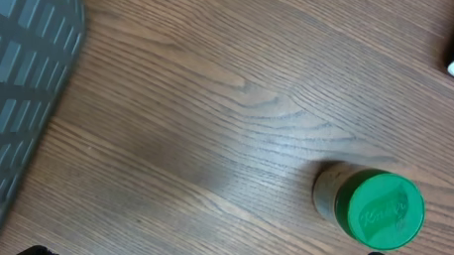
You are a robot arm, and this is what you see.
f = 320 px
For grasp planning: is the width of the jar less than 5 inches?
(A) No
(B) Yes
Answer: (B)
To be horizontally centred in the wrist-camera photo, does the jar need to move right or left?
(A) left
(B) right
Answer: (A)
